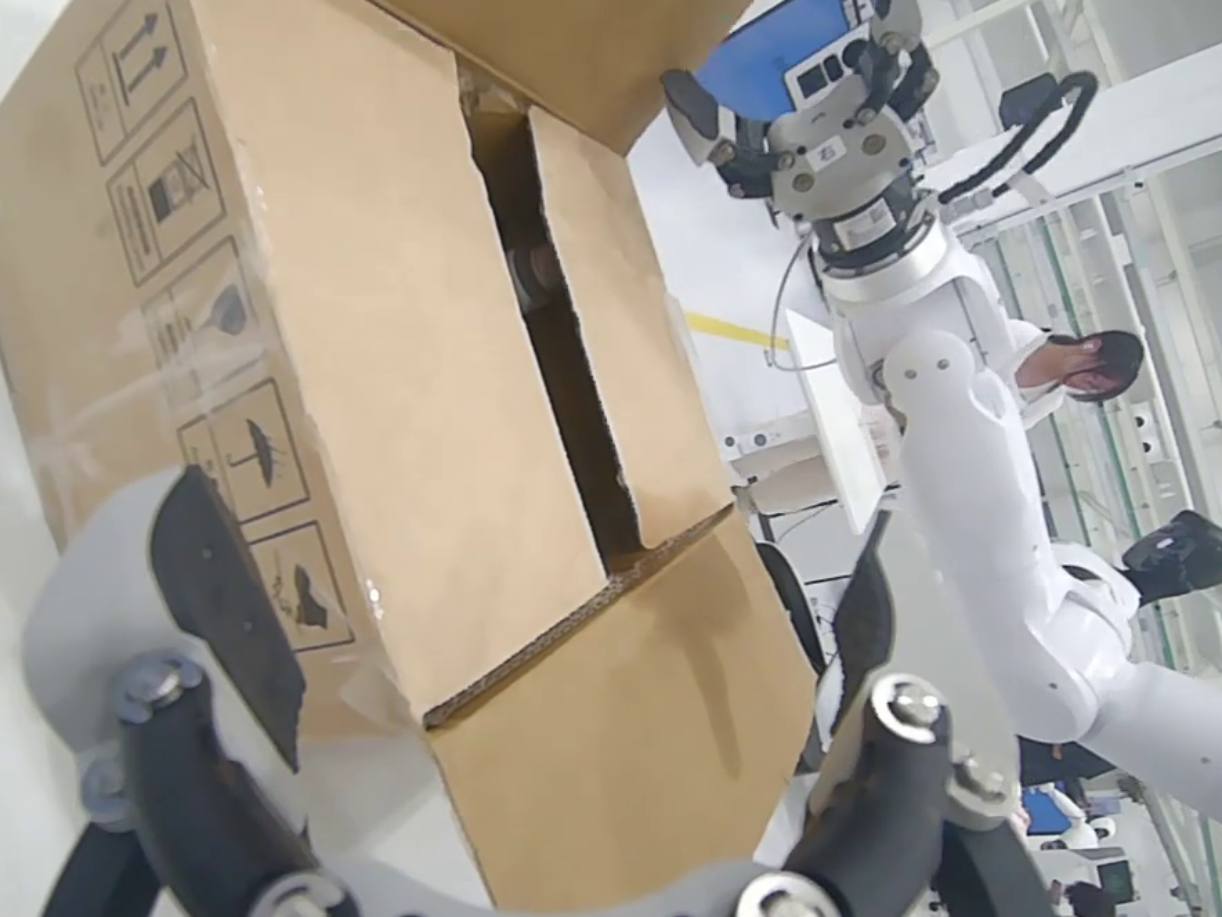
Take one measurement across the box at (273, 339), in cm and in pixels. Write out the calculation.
True size ≈ 33.4 cm
Endpoints: (3, 360), (675, 309)
Size in the image = √((675 − 3)² + (360 − 309)²) = 674 px
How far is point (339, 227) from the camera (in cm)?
19.0
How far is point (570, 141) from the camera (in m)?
0.349
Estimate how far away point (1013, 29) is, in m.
4.845
